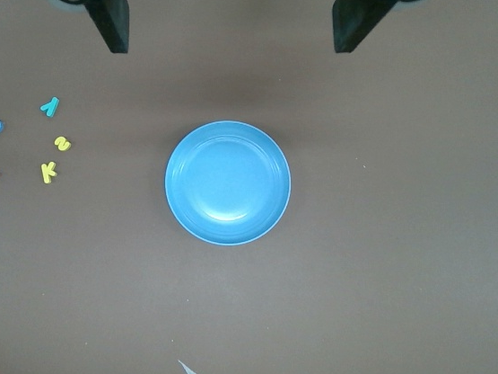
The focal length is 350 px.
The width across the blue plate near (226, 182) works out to 198 millimetres.
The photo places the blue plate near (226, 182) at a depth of 565 millimetres.
